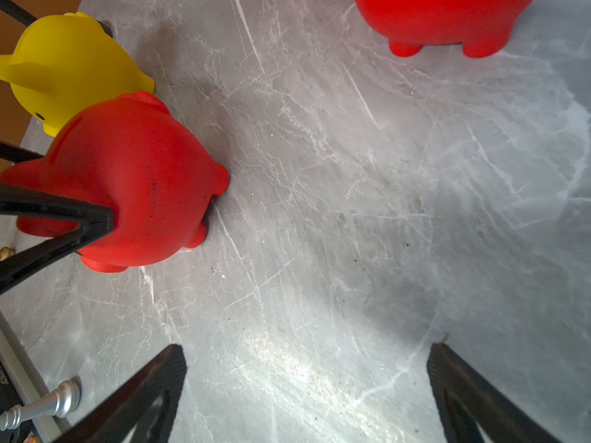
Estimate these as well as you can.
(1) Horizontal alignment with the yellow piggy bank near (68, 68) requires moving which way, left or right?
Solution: Horizontally, the yellow piggy bank near (68, 68) is offset from the gripper to the left.
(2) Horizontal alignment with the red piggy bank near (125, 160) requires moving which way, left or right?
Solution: Horizontally, the red piggy bank near (125, 160) is offset from the gripper to the left.
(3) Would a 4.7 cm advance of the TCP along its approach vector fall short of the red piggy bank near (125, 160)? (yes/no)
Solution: Yes
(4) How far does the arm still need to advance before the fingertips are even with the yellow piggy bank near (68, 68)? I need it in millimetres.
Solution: The fingertips would come level with the yellow piggy bank near (68, 68) after a forward move of 204 mm.
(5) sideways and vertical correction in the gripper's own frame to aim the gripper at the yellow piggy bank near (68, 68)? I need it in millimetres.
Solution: The alignment correction needed for the yellow piggy bank near (68, 68) in the end effector's frame is 227 mm to the left and 100 mm up.
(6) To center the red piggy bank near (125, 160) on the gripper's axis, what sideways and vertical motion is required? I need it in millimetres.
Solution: The sideways and vertical offset from the gripper's axis to the red piggy bank near (125, 160) is 114 mm to the left and 47 mm up.
